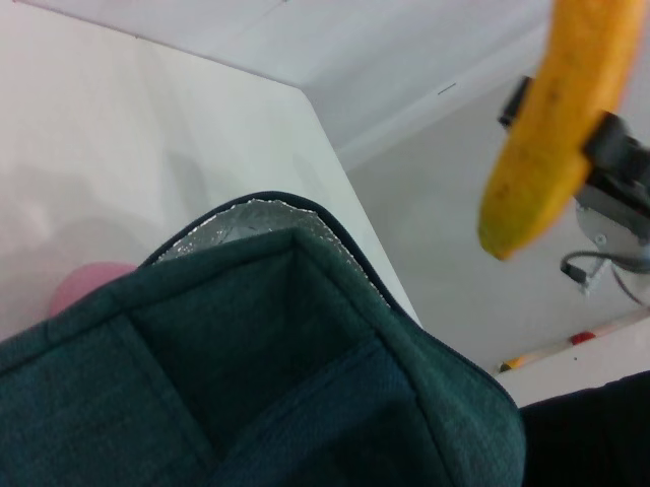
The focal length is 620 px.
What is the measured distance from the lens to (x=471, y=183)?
1439mm

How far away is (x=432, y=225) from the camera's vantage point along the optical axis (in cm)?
149.7

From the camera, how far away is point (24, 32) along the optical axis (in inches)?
16.55

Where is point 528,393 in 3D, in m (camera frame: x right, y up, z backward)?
(0.523, -0.366, -1.552)

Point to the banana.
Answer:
(553,122)

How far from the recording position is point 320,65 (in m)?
0.81

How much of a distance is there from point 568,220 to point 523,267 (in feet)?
0.48

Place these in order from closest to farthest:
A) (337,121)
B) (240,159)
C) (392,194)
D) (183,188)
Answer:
(183,188), (240,159), (337,121), (392,194)

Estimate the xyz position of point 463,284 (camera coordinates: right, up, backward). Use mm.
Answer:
(356, -94, -1521)

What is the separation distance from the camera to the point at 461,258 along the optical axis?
150.2 centimetres

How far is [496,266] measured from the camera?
1.48 metres

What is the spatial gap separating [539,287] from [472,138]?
39.0cm

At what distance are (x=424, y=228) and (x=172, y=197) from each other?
1.08m

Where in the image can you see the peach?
[86, 289]

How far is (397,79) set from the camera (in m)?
1.01

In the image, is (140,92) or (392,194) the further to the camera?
(392,194)

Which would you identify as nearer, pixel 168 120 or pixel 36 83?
pixel 36 83

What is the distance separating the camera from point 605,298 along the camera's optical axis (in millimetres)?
1434

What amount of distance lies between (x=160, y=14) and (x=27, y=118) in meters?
0.18
